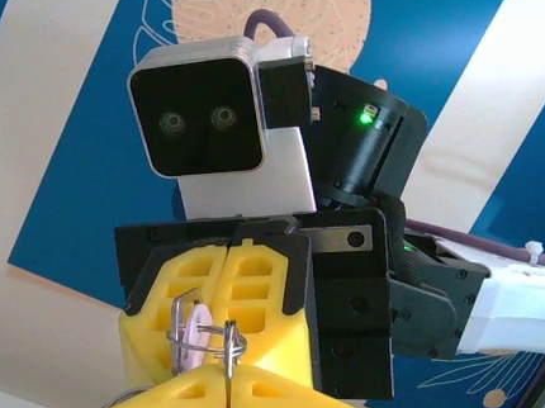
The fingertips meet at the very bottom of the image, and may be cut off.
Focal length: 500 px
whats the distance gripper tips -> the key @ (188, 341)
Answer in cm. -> 1.9 centimeters
